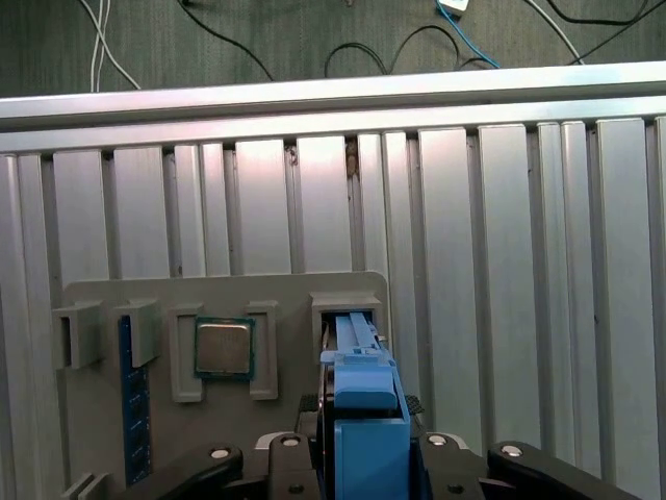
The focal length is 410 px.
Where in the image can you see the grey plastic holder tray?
(282, 290)

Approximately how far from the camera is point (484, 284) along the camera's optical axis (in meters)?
0.275

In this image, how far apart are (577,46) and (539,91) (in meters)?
1.106

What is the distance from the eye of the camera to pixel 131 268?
0.270 metres

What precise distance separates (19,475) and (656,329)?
1.433 ft

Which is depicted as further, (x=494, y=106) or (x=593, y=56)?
(x=593, y=56)

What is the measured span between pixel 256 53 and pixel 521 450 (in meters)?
1.184

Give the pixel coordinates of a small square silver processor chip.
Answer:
[225, 350]

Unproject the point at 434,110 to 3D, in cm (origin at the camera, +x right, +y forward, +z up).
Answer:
(6.8, 27.0, 9.4)

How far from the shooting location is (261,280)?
0.264m

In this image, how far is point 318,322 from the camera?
22.9 cm

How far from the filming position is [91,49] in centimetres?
110.3

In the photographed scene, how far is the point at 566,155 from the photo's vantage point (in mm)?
273

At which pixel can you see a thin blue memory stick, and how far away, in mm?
(127,401), 239 mm

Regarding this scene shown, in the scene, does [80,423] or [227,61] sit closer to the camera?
[80,423]

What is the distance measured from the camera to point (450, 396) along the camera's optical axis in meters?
0.274

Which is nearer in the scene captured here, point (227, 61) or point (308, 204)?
point (308, 204)

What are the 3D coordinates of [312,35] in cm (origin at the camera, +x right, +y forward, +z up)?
(-4.8, 110.4, 58.8)

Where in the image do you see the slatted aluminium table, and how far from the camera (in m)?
[520, 260], 0.273 m

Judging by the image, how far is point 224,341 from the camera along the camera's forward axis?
250 millimetres

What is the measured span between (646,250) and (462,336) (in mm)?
137
